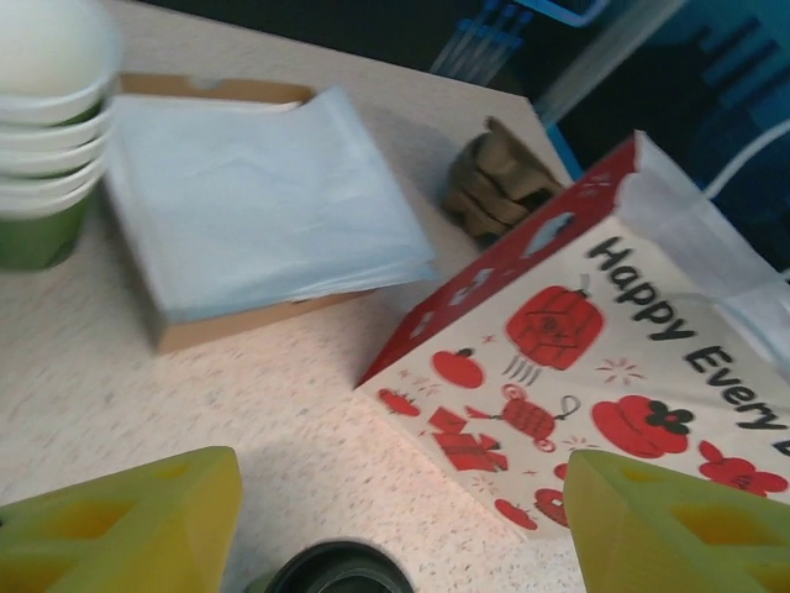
How far in front of the tool tip does the green paper cup at [40, 229] sit along the tool axis, ignoring sideways offset? 18.6 centimetres from the fingertips.
which way to nudge the arm for the green paper cup at [40, 229], left or right Going by the photo, left.
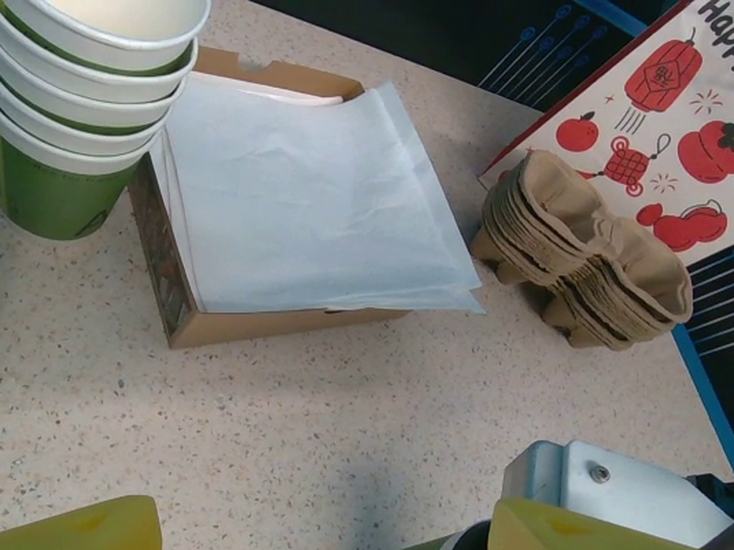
How far in front of the tool tip does the top cup sit along the tool axis, ignoring sideways offset? 18.2 centimetres from the fingertips.
which way to nudge the arm for the top cup, left or right Going by the photo, left.
